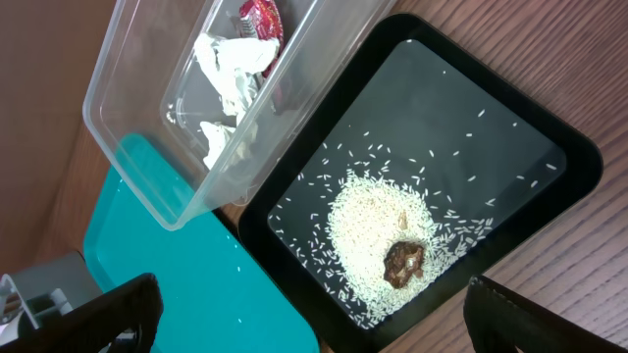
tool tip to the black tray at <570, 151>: 0.24 m
